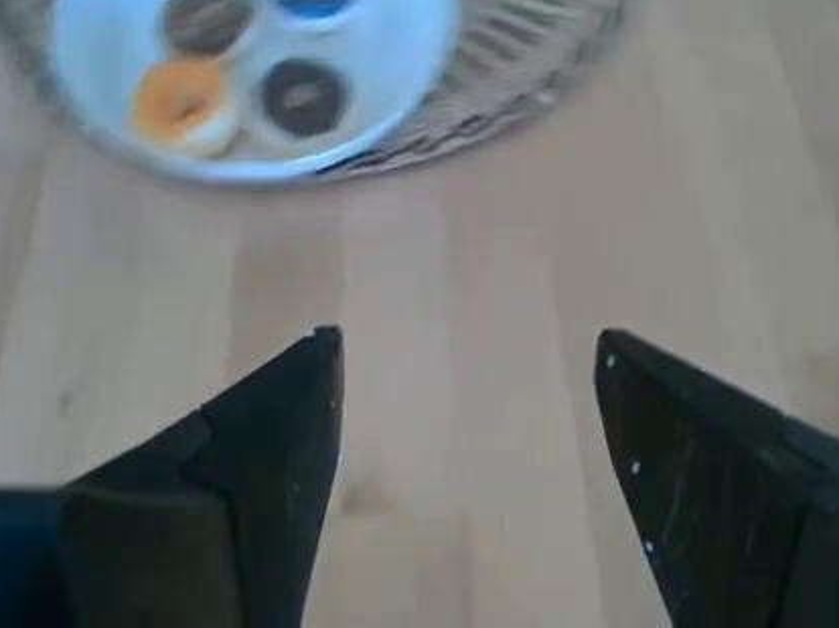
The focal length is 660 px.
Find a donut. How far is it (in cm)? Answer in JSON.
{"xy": [185, 112], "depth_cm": 29.4}
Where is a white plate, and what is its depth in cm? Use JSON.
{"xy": [388, 49], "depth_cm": 33.6}
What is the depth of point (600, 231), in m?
0.307
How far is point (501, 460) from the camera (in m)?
0.261
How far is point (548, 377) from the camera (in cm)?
27.6
